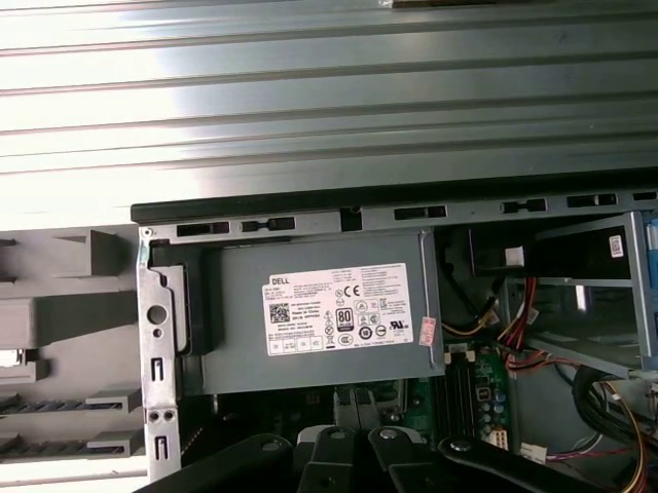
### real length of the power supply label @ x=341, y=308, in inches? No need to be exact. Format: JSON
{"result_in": 3}

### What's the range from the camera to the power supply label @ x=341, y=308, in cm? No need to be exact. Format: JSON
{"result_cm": 22}

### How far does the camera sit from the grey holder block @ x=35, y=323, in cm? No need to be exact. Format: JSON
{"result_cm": 23}

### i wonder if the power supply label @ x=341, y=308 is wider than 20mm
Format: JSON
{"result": true}

